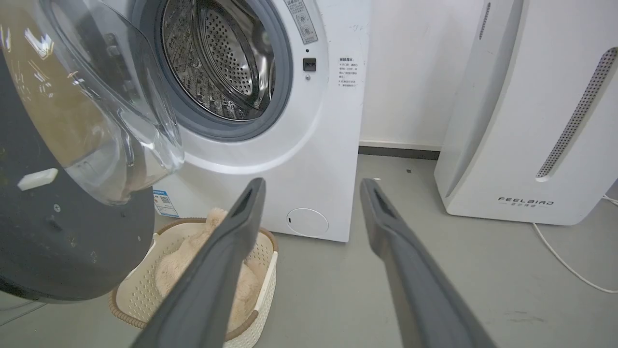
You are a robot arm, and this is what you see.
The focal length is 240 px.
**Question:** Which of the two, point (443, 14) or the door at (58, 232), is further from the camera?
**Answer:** Point (443, 14) is more distant.

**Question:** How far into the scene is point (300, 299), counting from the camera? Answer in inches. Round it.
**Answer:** Estimated at 22 inches.

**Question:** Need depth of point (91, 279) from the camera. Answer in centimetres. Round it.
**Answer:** 21 centimetres.

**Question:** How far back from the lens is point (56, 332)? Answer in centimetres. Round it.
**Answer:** It's 50 centimetres away.

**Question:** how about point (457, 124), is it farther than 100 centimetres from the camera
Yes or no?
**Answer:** no

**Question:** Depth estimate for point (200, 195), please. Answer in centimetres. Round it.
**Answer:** Its depth is about 65 centimetres.

